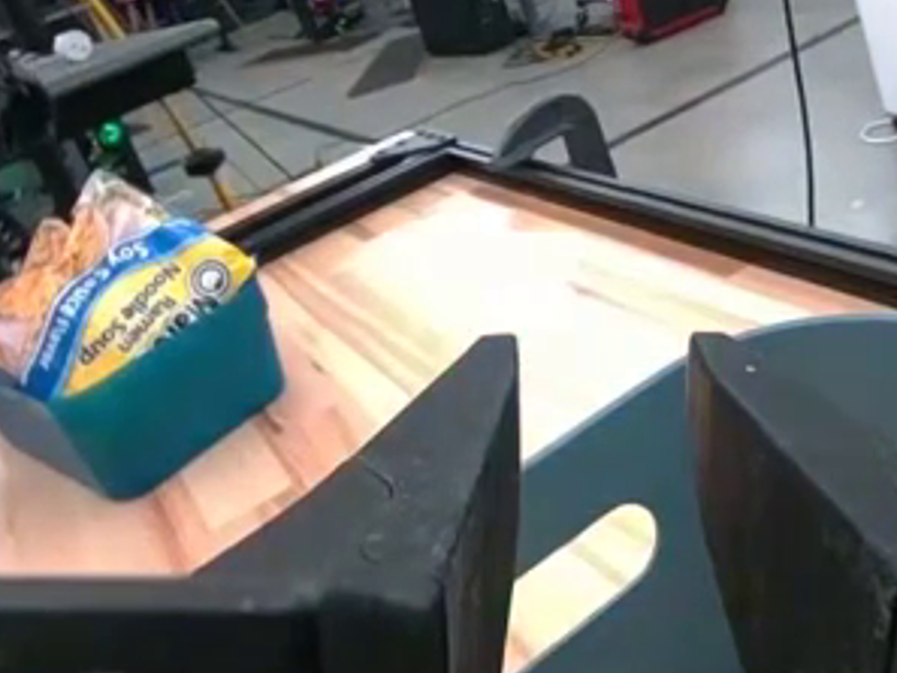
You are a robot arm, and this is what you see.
Q: The small blue bin near x=122, y=433 from the packet near x=128, y=270, distance?
A: About 3.2 inches
Q: To pick up the packet near x=128, y=270, how wide is it across?
A: About 4.3 inches
